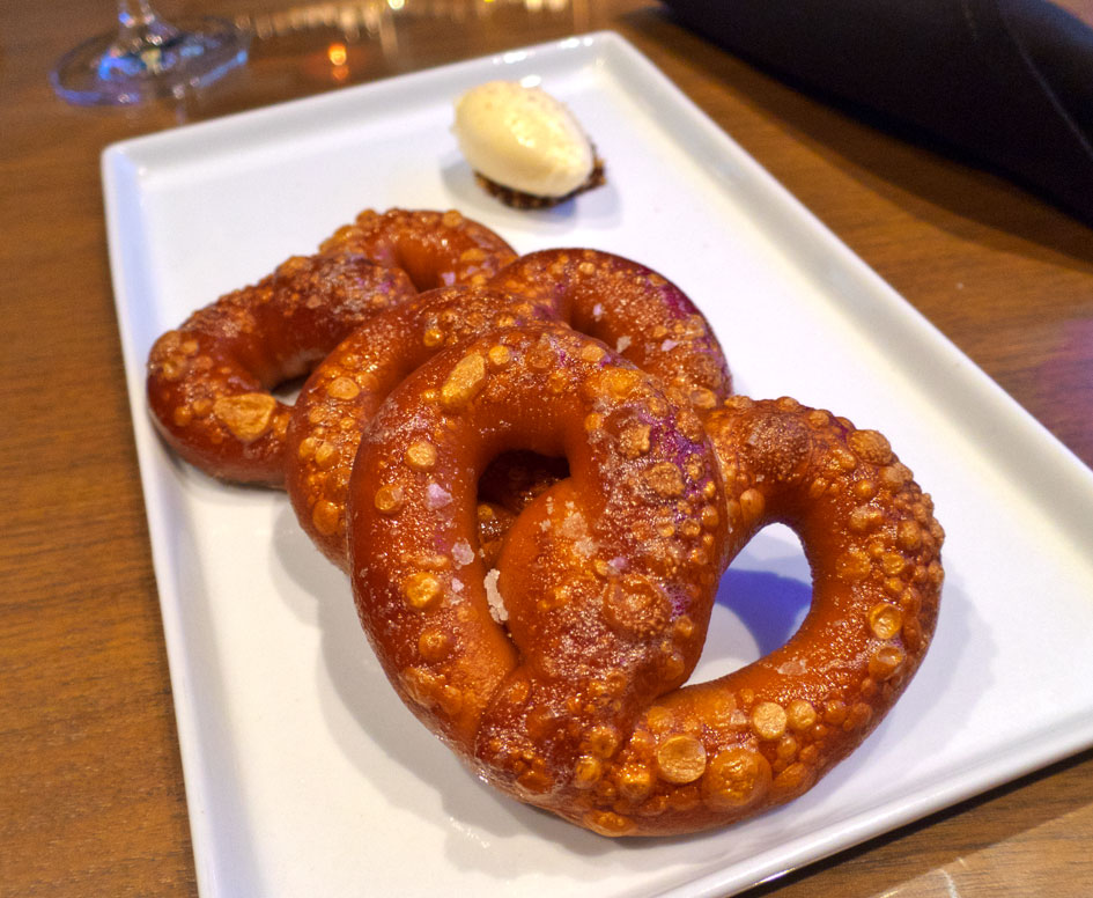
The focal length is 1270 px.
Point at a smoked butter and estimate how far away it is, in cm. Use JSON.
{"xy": [524, 140], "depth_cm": 38.6}
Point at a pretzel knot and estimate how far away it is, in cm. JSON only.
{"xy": [630, 583], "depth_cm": 23.5}
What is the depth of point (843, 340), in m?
0.34
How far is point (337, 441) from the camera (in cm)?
27.1
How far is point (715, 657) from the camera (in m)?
0.28
